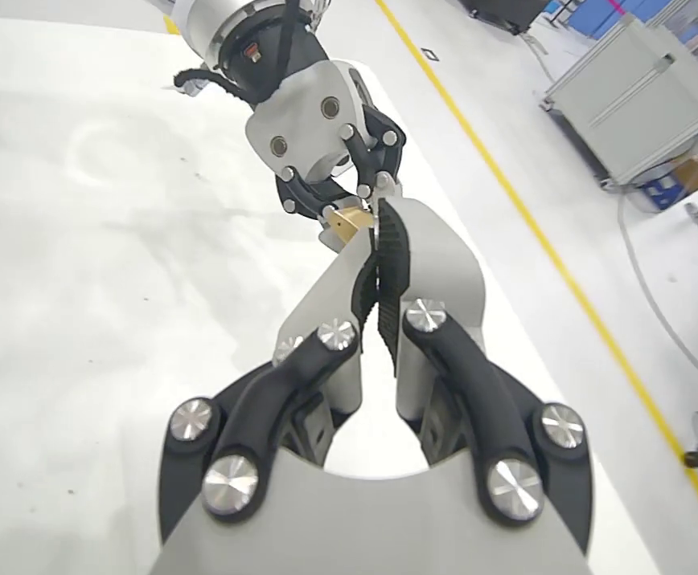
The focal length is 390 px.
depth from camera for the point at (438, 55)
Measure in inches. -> 102.4 in.
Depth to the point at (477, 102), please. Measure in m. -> 2.499 m.
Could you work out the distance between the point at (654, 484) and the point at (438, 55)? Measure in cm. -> 277.9 cm.
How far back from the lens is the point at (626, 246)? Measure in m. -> 2.437 m.
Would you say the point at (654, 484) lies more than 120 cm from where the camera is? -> Yes.
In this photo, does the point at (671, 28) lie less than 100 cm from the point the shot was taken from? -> No.
